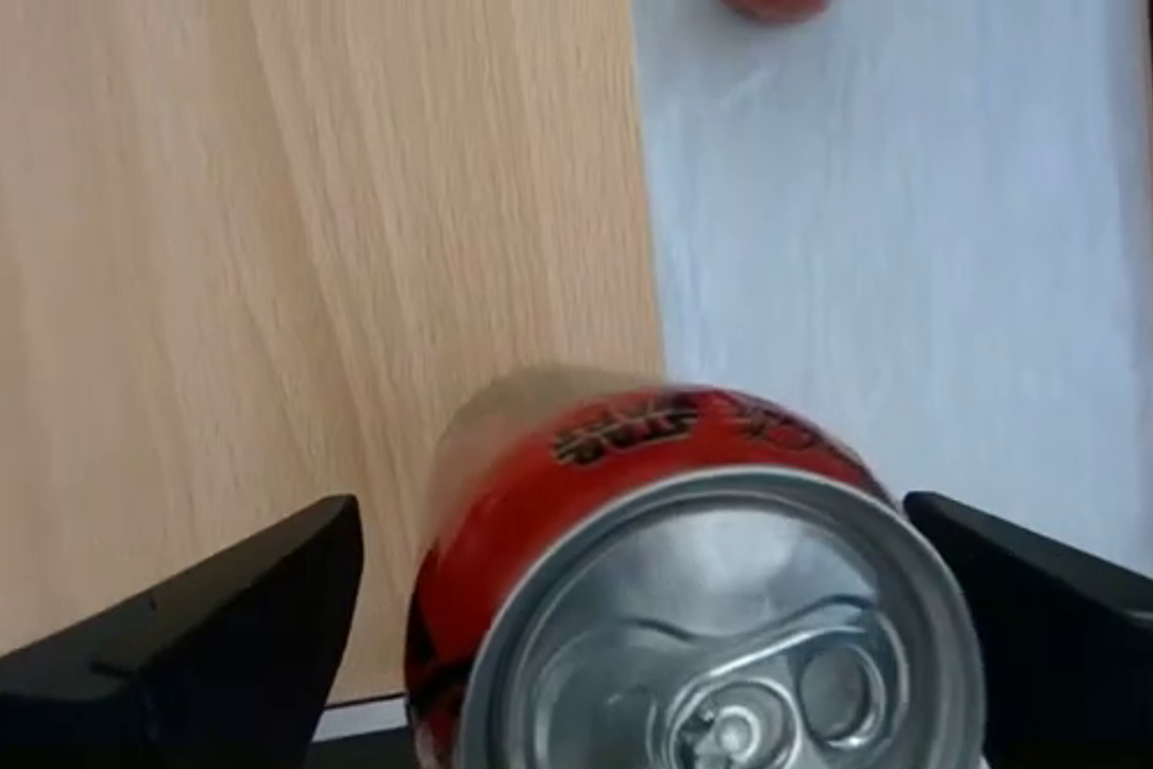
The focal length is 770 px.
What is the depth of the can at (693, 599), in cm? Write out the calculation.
Physical size: about 5.9 cm
Edges: (410, 599), (961, 599)
Apparent size = 961 - 410 = 551 px
Depth = focal length * physical size / apparent size = 770 * 5.9 / 551 = 8.2 cm
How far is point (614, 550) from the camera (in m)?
0.07
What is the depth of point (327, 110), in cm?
18.8
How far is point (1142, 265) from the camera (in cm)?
38.2
